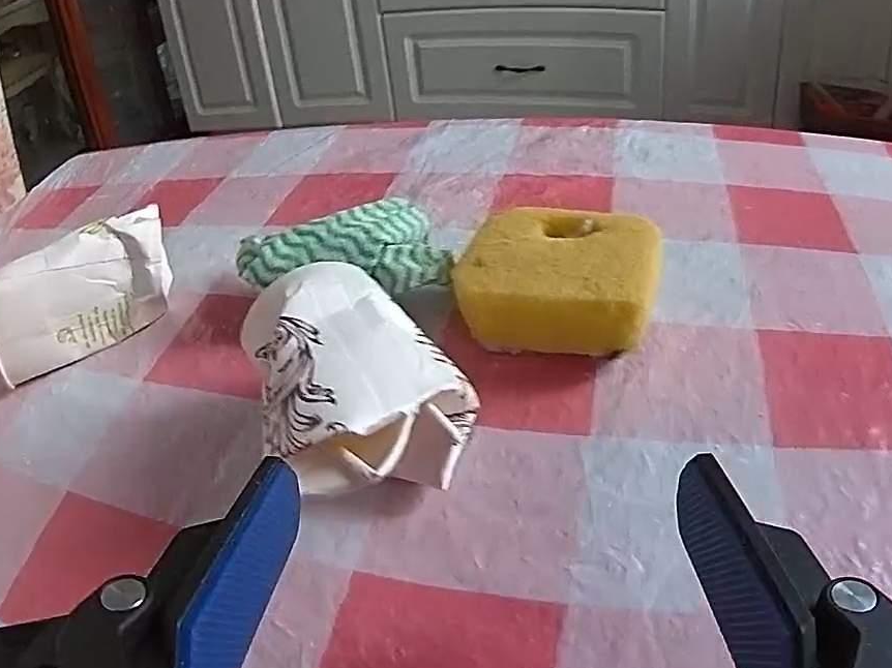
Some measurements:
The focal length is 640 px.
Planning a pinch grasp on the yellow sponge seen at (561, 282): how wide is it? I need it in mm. 66 millimetres
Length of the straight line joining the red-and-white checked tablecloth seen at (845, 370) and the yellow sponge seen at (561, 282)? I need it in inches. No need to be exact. 4 inches
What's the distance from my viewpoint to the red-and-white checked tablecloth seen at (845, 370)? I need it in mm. 199 millimetres
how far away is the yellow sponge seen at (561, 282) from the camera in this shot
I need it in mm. 201 millimetres
